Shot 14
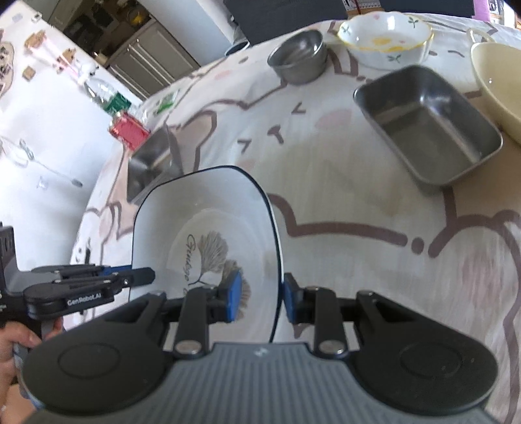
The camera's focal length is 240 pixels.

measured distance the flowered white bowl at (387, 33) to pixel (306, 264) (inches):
15.9
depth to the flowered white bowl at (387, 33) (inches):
10.7
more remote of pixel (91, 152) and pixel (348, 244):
pixel (91, 152)
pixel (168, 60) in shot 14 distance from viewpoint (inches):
75.1
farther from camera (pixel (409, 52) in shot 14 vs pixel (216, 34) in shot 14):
pixel (216, 34) in shot 14
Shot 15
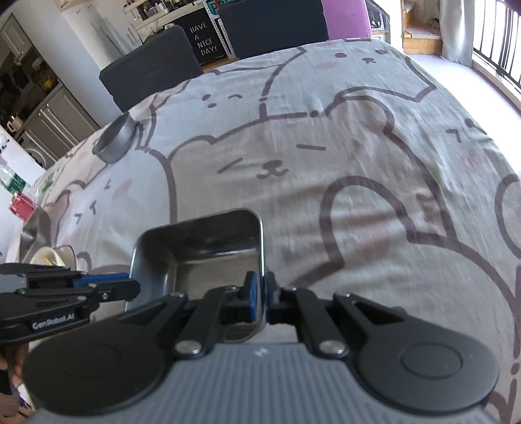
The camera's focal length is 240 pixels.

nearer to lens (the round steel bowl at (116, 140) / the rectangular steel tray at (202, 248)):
rectangular steel tray
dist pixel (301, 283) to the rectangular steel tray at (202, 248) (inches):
3.7
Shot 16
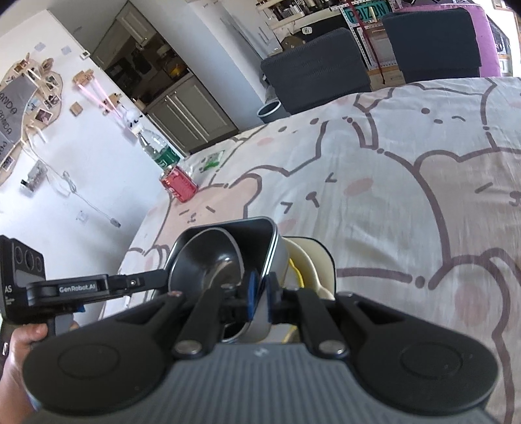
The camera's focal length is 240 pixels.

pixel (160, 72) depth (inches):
87.8
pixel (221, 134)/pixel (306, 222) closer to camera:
pixel (306, 222)
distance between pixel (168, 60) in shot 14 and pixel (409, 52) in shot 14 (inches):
97.1
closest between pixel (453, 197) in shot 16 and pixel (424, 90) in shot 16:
pixel (453, 197) in shot 16
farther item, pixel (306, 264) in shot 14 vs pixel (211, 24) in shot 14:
pixel (211, 24) in shot 14
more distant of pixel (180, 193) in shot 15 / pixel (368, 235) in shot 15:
pixel (180, 193) in shot 15
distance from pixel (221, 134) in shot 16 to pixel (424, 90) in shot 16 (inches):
98.5
